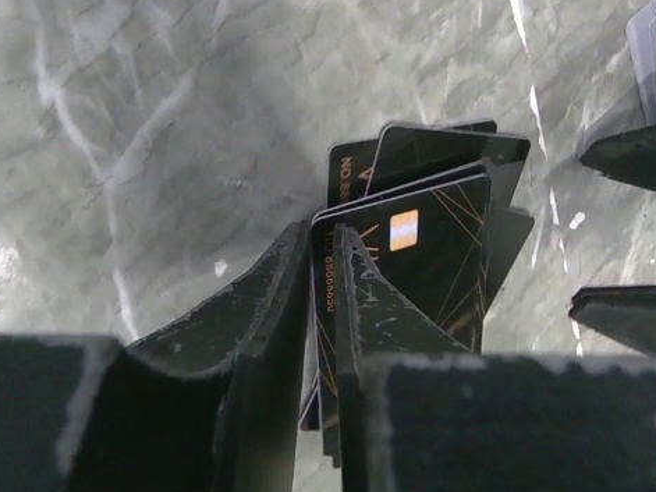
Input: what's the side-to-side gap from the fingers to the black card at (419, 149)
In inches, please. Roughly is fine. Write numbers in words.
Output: right one inch
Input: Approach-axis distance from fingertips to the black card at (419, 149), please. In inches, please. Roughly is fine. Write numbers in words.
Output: one inch
